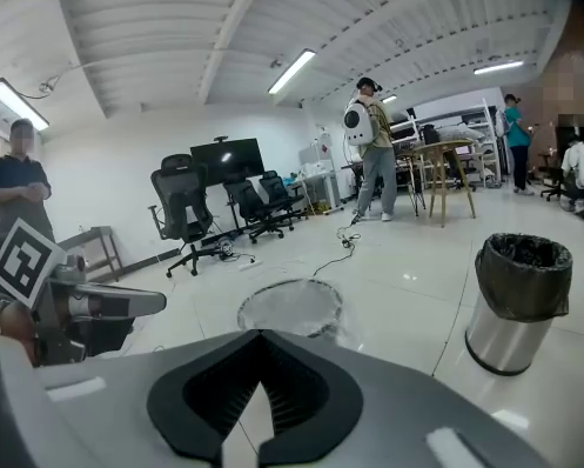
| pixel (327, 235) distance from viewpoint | 1.917 metres |
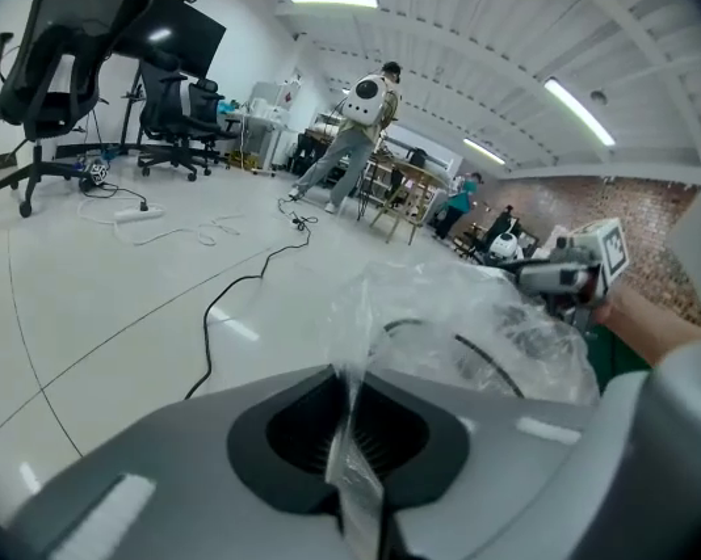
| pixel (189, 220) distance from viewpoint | 0.706 metres |
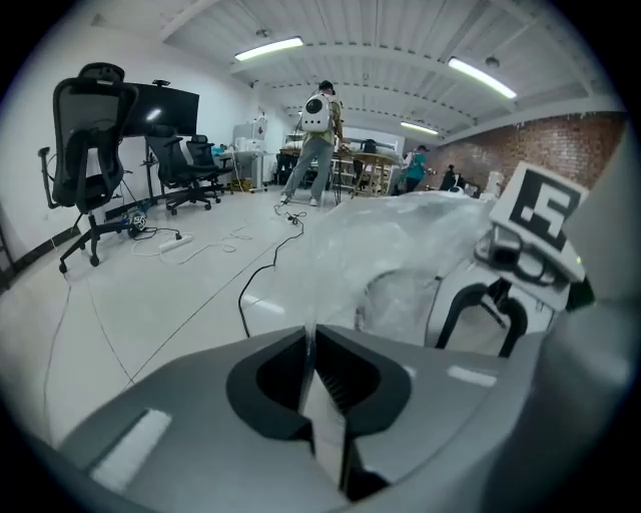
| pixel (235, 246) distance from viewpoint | 0.754 metres |
